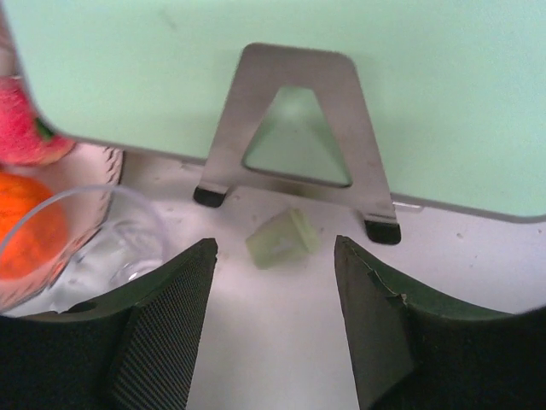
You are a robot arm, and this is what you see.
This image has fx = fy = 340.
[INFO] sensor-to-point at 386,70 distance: 158 mm
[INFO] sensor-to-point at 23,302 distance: 194 mm
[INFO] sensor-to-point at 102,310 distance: 72 mm
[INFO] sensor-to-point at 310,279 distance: 228 mm
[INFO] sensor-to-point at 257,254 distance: 215 mm
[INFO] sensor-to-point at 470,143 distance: 171 mm
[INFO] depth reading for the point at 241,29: 157 mm
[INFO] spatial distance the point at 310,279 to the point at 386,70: 137 mm
